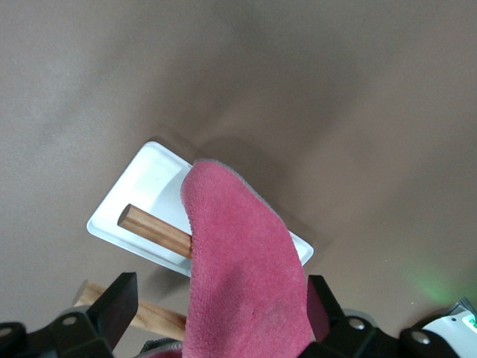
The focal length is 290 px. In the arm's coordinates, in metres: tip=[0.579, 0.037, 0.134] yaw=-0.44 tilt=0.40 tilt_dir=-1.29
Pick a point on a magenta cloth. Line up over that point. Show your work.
Magenta cloth: pixel (247, 306)
Where the gripper would land: (213, 262)
Gap right in the picture ≈ 0.020 m
Gap up in the picture ≈ -0.033 m
Picture right, in the arm's axes = (cos(yaw), sin(yaw)) = (cos(-0.44), sin(-0.44)) = (0.905, -0.426)
Picture up, in the arm's axes = (-sin(yaw), cos(yaw)) = (0.426, 0.905)
Move = gap right × picture right + gap up × picture up = 0.020 × (0.905, -0.426) + (-0.033) × (0.426, 0.905) = (0.004, -0.038) m
Target = tip + move = (0.579, 0.037) + (0.004, -0.038) = (0.583, -0.001) m
Distance to move = √(0.004² + (-0.038)²) = 0.038 m
Already lined up (within 0.02 m)? 0.038 ≥ 0.02, so no
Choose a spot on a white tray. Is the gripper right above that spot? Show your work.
White tray: pixel (150, 183)
Where the gripper would land: (213, 262)
Gap right in the picture ≈ -0.038 m
Gap up in the picture ≈ 0.017 m
Picture right, in the arm's axes = (cos(yaw), sin(yaw)) = (cos(-0.44), sin(-0.44)) = (0.905, -0.426)
Picture up, in the arm's axes = (-sin(yaw), cos(yaw)) = (0.426, 0.905)
Move = gap right × picture right + gap up × picture up = -0.038 × (0.905, -0.426) + 0.017 × (0.426, 0.905) = (-0.027, 0.032) m
Target = tip + move = (0.579, 0.037) + (-0.027, 0.032) = (0.552, 0.069) m
Distance to move = √((-0.027)² + 0.032²) = 0.042 m
Lined up (within 0.02 m)? 0.042 ≥ 0.02, so no
